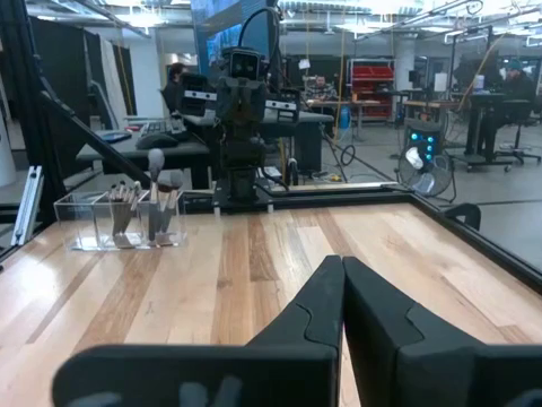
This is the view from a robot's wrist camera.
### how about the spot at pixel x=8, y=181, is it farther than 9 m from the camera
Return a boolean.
False

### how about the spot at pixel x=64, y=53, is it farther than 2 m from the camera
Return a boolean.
True

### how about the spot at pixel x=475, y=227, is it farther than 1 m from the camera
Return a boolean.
False

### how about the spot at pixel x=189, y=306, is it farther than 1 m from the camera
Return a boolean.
False

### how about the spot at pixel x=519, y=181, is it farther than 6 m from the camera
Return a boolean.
False

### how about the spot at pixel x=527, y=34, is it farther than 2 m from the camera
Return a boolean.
True

